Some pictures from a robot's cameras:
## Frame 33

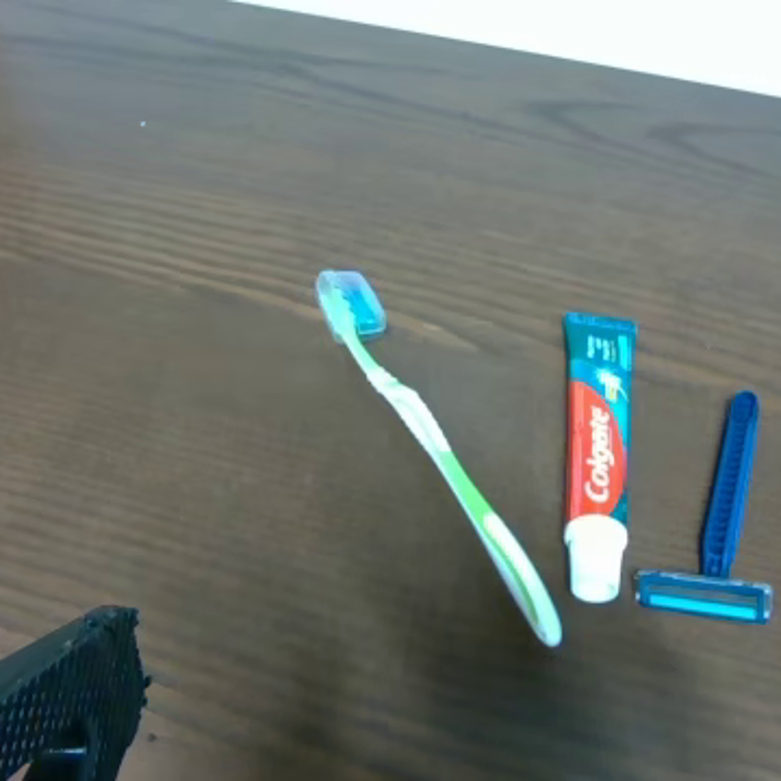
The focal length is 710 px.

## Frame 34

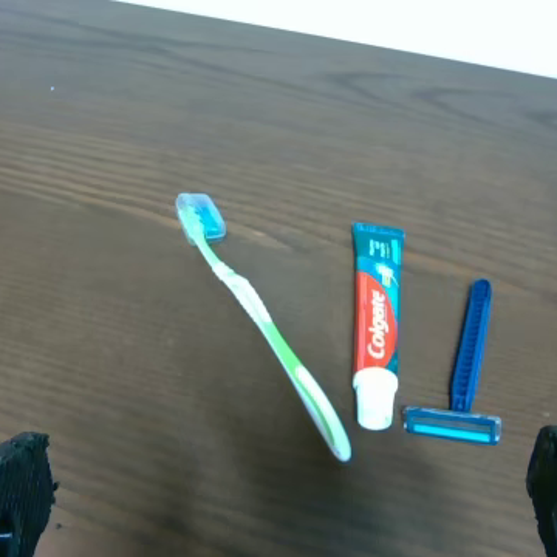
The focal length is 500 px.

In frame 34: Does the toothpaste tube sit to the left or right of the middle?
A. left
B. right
B
